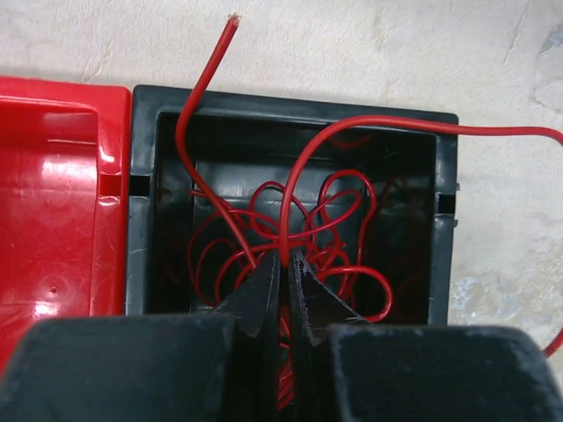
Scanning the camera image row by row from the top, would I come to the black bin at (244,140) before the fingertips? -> yes
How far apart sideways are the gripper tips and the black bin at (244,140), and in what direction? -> left 0.018 meters
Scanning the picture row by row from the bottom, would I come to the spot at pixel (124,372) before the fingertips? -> yes
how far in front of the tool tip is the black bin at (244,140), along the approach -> about 0.041 meters
